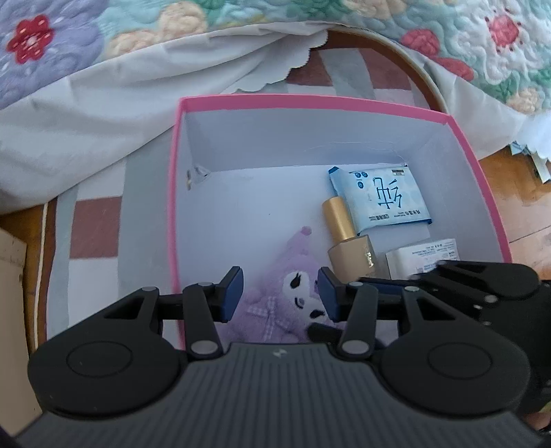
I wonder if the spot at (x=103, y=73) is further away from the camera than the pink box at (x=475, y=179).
No.
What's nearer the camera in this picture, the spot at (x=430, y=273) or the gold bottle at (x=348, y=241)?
The spot at (x=430, y=273).
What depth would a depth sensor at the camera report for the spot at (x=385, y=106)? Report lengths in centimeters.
Around 21.3 centimeters.
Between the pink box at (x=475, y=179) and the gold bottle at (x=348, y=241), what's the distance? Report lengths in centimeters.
Around 16.0 centimeters.
